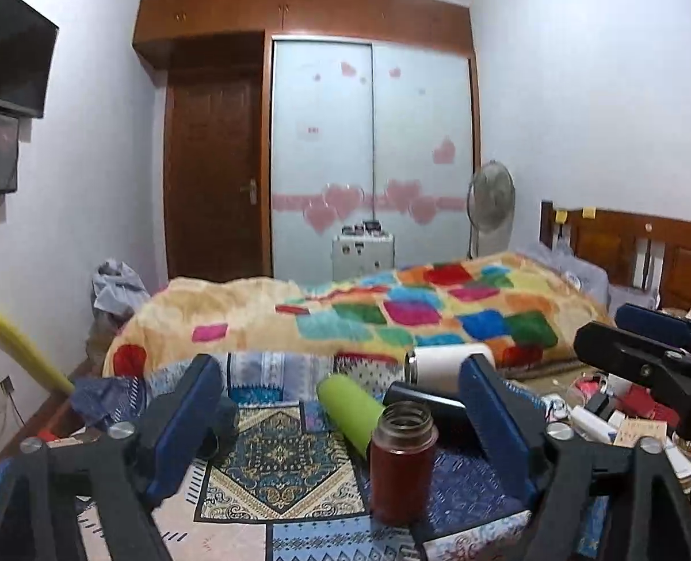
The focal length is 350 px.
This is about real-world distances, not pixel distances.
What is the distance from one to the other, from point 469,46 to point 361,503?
288.0 cm

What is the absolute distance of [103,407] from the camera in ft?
1.937

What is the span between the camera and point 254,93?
100.97 inches

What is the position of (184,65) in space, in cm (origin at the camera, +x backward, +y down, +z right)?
(-233.9, -178.4, -134.7)

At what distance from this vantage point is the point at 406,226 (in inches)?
94.83

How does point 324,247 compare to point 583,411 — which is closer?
point 583,411

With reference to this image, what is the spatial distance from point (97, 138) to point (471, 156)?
250.7cm

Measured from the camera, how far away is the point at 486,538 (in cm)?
25.5

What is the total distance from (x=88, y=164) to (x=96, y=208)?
0.273 m

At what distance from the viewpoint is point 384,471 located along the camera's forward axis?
0.276 meters

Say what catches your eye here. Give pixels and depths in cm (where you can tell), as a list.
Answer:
- colourful quilt [399,314]: 100.6 cm
- patterned blue cloth [283,544]: 26.6 cm
- white cup [447,362]: 51.3 cm
- black cup [432,400]
- dark red bottle-cup [403,469]: 26.9 cm
- lime green cup [350,414]: 42.3 cm

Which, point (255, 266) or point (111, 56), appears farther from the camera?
point (255, 266)

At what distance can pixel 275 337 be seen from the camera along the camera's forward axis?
77.4 centimetres

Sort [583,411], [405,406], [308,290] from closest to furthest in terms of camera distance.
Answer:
1. [405,406]
2. [583,411]
3. [308,290]

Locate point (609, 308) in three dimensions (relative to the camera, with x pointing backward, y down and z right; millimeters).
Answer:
(-1068, 121, 999)

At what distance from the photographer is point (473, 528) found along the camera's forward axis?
10.67 inches

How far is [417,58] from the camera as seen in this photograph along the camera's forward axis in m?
2.140

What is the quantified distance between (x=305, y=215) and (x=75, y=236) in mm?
1448
